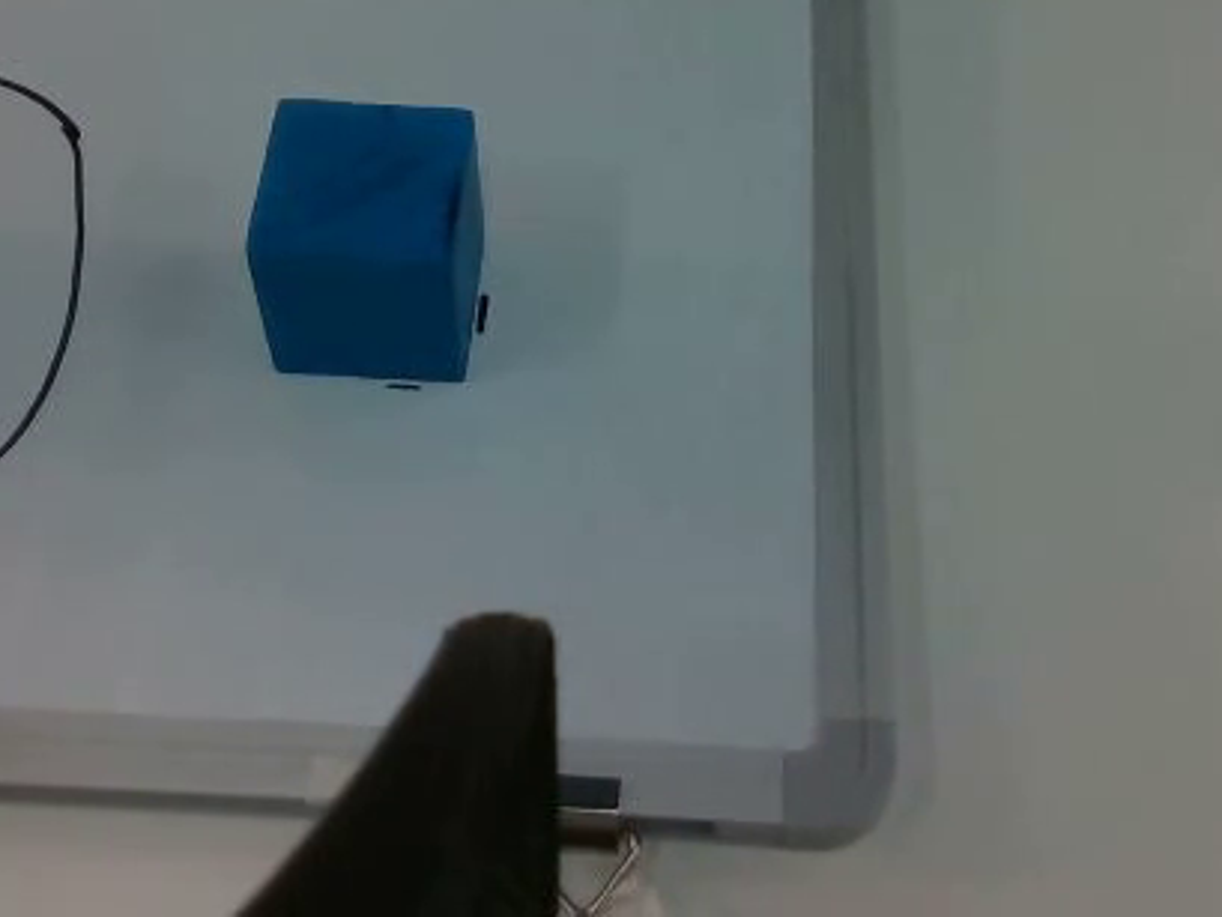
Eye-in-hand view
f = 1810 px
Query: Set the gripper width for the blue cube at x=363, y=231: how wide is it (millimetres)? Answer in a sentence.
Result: The real width of the blue cube at x=363, y=231 is roughly 58 mm.
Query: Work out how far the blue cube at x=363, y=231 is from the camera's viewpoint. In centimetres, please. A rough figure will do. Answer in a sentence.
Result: From where the picture was taken, the blue cube at x=363, y=231 is about 43 cm away.
